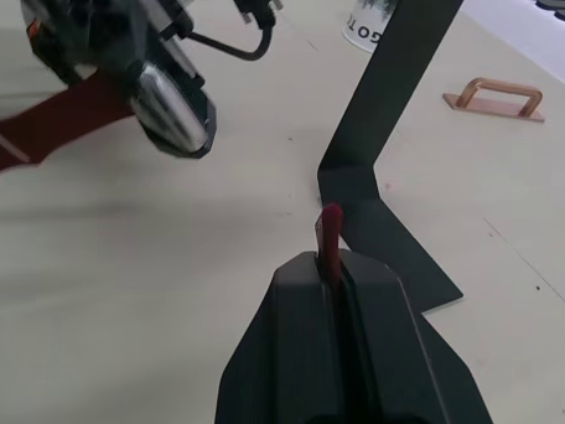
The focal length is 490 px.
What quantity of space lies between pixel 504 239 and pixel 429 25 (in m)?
0.19

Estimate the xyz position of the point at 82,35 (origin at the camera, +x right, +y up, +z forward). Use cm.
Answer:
(-6.3, 5.6, 15.2)

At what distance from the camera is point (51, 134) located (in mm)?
178

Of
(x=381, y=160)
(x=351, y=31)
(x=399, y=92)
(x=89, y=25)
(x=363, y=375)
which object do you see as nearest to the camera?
(x=363, y=375)

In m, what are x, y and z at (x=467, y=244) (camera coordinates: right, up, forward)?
(0.133, -0.024, 0.351)

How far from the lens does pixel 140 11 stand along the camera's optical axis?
6.18 inches

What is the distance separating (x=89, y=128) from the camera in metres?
0.18

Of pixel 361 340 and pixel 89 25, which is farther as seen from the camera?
pixel 89 25

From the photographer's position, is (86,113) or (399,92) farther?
(399,92)

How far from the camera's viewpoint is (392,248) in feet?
1.05

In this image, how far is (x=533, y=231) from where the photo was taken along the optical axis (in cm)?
38.9

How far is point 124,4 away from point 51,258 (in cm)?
13.8

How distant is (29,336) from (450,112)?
44.1cm

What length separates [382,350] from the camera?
0.06 m

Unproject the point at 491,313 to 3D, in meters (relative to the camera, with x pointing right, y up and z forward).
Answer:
(0.131, -0.064, 0.307)

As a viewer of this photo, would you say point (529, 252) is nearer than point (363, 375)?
No

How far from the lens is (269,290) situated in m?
0.08

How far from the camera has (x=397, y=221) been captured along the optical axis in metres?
0.34

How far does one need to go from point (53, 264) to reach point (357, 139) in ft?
0.65

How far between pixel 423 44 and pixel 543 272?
0.19 meters

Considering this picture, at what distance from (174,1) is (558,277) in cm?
31.8

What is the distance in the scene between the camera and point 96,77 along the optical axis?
0.17m

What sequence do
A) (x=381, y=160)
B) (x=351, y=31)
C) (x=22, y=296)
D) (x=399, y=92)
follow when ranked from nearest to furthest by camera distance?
(x=22, y=296) < (x=399, y=92) < (x=381, y=160) < (x=351, y=31)
